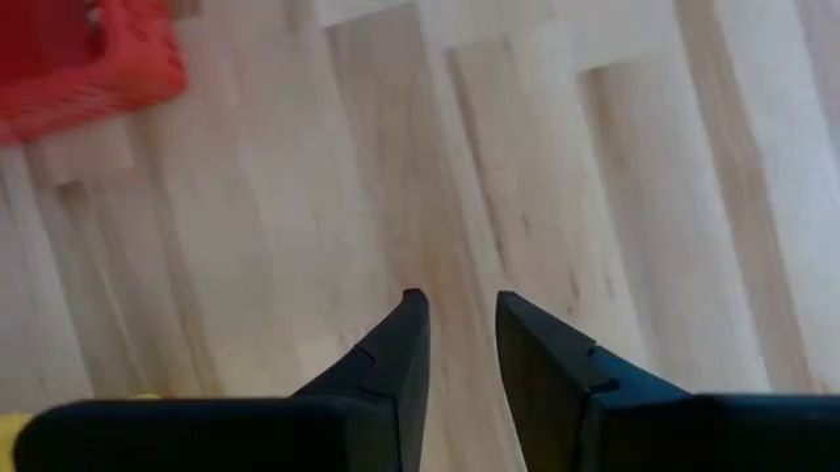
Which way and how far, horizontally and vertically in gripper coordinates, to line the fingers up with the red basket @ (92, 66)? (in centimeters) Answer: left by 10.0 and up by 5.9
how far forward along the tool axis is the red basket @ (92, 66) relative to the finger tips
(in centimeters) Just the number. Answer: 2.4
